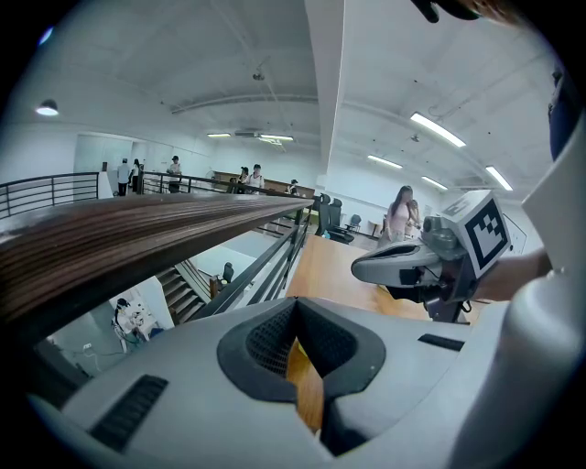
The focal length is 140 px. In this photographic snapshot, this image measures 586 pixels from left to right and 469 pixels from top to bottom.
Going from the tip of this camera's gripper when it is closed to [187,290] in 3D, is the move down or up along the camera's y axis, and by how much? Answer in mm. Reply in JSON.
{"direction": "down", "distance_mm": 1651}

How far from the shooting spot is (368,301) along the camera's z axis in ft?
1.295

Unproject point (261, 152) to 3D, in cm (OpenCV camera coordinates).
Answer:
(-144.2, -355.1, 558.5)

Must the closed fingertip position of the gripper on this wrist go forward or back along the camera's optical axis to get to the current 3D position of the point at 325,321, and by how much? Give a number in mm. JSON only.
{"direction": "back", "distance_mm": 37}

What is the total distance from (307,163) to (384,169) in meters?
3.267

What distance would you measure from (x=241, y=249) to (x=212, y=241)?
3.085 meters

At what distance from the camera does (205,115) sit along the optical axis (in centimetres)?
376.4

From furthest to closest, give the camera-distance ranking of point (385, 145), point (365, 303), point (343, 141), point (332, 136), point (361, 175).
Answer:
point (361, 175) > point (343, 141) > point (385, 145) > point (332, 136) > point (365, 303)

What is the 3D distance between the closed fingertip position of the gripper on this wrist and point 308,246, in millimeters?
667

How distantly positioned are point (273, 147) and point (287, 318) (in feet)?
21.878

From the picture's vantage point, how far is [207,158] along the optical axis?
17.891 ft

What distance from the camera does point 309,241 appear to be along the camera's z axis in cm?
88.5

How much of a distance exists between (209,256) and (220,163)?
14.725ft

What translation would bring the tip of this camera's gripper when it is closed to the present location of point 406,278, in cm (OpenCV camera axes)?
(11.4, -0.2, 1.2)

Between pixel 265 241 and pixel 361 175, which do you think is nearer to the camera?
pixel 265 241

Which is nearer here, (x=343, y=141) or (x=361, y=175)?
(x=343, y=141)

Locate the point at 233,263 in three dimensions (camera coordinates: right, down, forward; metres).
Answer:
(-1.937, 0.996, 4.147)

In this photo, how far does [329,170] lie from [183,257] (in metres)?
6.189

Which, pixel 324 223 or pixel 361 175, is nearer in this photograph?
pixel 324 223

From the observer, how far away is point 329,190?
5.648 m

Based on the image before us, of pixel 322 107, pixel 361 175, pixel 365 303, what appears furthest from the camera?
pixel 361 175

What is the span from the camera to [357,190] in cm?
536.4

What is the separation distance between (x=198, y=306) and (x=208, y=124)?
681.6 centimetres

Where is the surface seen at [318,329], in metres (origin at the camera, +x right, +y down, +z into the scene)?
(0.016, 0.062, 0.077)

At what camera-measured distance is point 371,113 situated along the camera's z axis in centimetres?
257.6

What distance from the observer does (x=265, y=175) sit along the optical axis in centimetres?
581.7

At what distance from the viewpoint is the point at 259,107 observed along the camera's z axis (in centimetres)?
332.8
